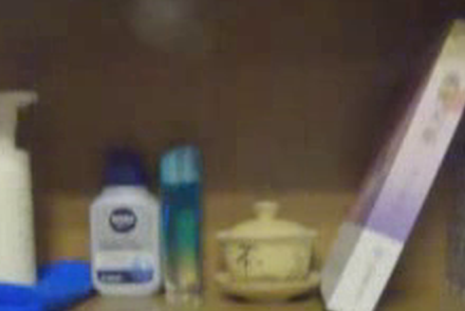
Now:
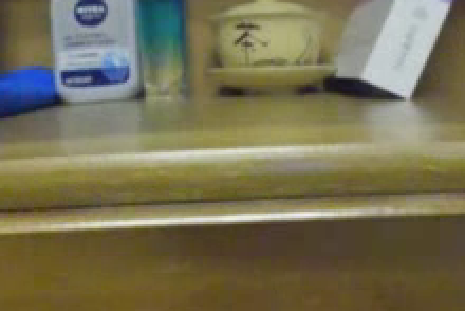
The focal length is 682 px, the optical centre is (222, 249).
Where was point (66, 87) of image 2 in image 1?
[101, 283]
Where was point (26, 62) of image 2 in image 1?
[69, 254]
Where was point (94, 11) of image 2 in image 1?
[125, 220]
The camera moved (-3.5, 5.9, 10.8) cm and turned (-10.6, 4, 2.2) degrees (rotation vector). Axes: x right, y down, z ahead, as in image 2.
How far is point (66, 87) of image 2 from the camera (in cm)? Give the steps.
Match in image 1: (101, 283)
Lens distortion: too large to triangulate
Estimated depth ≈ 45.3 cm
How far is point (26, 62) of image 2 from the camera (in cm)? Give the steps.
Match in image 1: (69, 254)
Lens distortion: too large to triangulate
Estimated depth ≈ 48.3 cm
